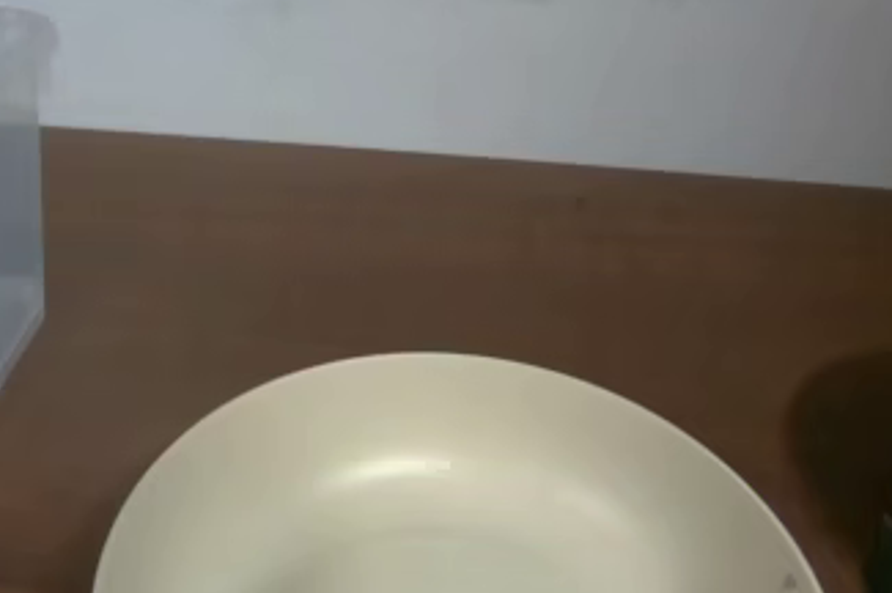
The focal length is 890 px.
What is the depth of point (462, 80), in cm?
61.0
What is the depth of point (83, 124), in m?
0.628
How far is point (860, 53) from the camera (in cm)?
59.5
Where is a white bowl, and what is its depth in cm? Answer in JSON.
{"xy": [440, 558], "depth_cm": 30.8}
